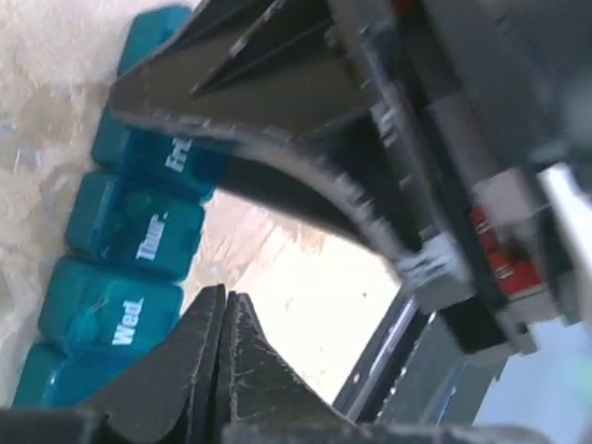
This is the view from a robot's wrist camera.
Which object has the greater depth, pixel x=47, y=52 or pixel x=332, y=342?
Pixel x=332, y=342 is the more distant one.
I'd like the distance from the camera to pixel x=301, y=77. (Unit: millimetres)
Estimated at 134 mm.
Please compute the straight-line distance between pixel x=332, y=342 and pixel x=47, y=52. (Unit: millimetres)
That's roughly 201 mm.
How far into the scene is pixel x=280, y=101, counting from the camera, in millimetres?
The depth is 133 mm.
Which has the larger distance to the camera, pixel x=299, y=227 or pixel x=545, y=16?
Probably pixel x=299, y=227.
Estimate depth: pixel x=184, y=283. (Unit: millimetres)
Maybe 225 mm.
